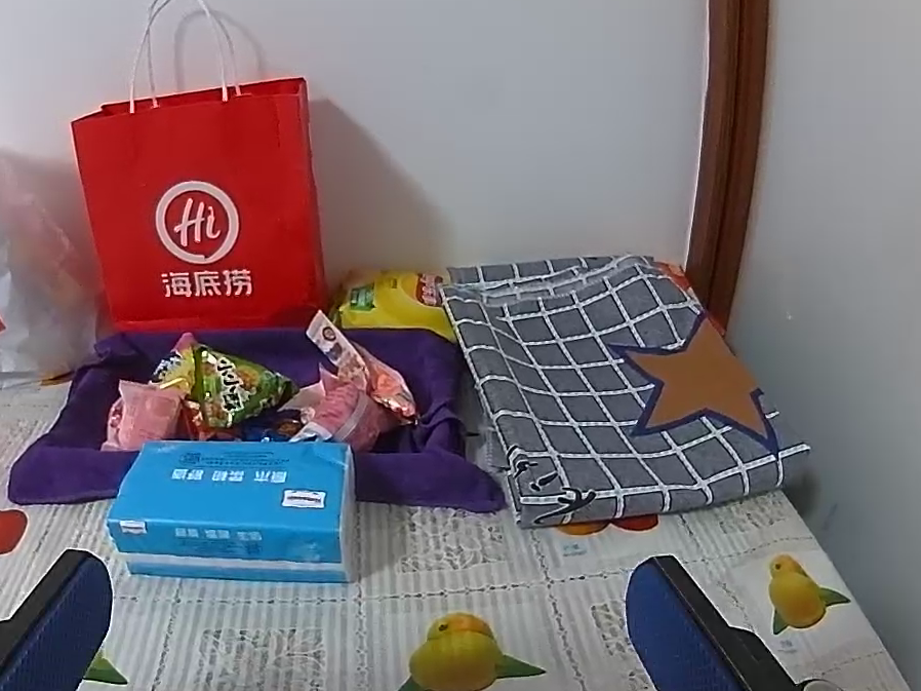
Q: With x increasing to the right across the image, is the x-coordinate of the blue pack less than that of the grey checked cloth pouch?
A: Yes
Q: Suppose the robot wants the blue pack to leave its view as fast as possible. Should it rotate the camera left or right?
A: Right
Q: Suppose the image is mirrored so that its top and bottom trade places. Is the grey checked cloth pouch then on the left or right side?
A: Right
